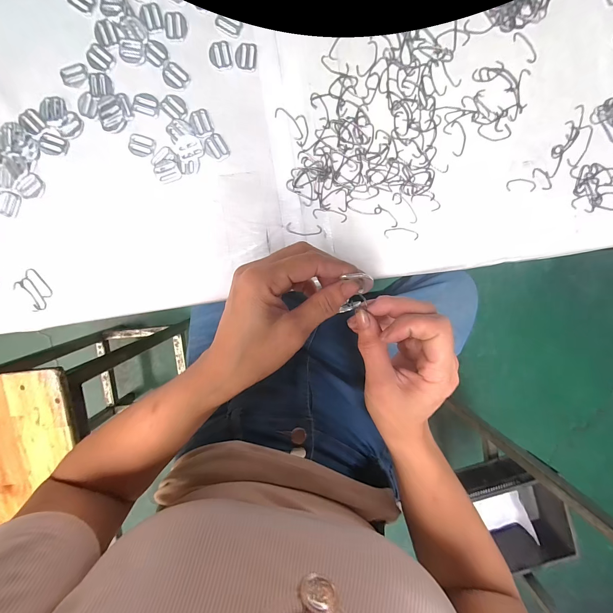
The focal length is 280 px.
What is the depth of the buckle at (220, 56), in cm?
29.8
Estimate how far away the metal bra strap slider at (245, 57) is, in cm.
30.1
